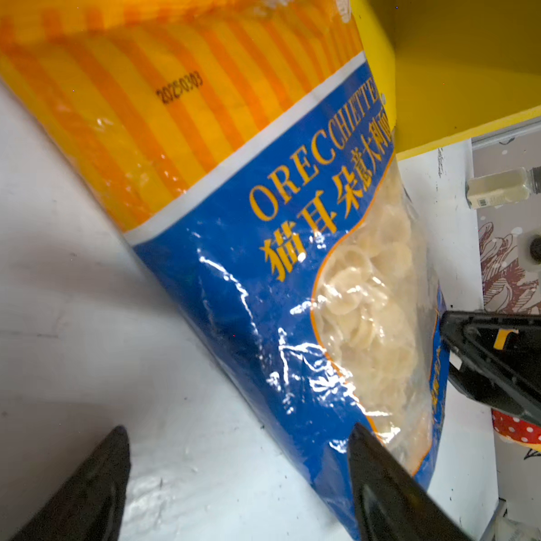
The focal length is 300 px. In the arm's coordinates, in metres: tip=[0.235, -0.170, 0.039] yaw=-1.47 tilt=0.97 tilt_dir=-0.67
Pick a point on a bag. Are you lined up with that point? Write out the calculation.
Bag: at (213, 113)
Going straight down, the gripper lands at: (186, 417)
Offset right in the picture ≈ -0.016 m, after correcting for the viewing angle (in raw pixels, the point is right of the landing spot)
Offset up in the picture ≈ 0.094 m
Picture right, in the arm's axes = (cos(yaw), sin(yaw)) = (cos(-1.47), sin(-1.47)) = (0.101, -0.995)
Picture up, in the arm's axes = (-sin(yaw), cos(yaw)) = (0.995, 0.101)
Move = offset right * picture right + offset up * picture up = -0.016 * (0.101, -0.995) + 0.094 * (0.995, 0.101) = (0.092, 0.025) m
New position = tip + move = (0.235, -0.170) + (0.092, 0.025) = (0.327, -0.145) m
Distance to move = sqrt(0.092^2 + 0.025^2) = 0.095 m
Lined up (within 0.02 m)? 0.095 >= 0.02, so no
